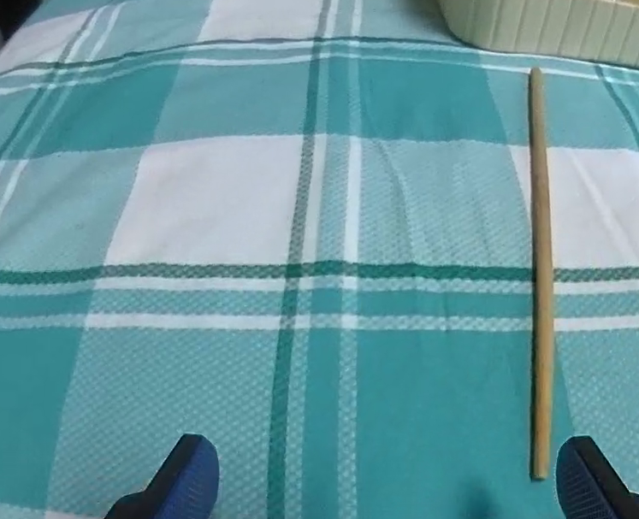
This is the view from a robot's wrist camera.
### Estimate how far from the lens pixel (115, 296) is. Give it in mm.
195mm

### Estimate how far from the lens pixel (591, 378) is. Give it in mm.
164mm

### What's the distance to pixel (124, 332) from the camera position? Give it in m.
0.19m

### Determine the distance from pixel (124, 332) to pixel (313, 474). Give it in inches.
3in

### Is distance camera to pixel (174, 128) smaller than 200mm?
no

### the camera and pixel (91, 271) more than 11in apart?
no

